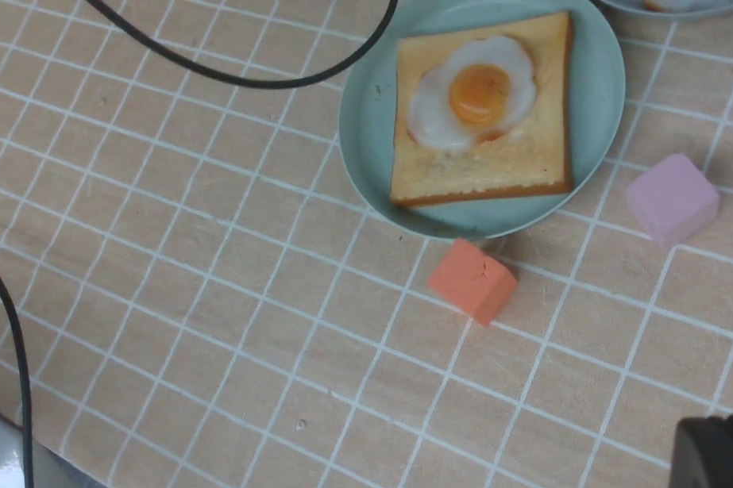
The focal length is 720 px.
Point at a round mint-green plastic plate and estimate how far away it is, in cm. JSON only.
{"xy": [477, 219], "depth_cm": 45.4}
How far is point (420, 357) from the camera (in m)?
0.447
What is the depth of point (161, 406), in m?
0.495
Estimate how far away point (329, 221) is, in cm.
49.1
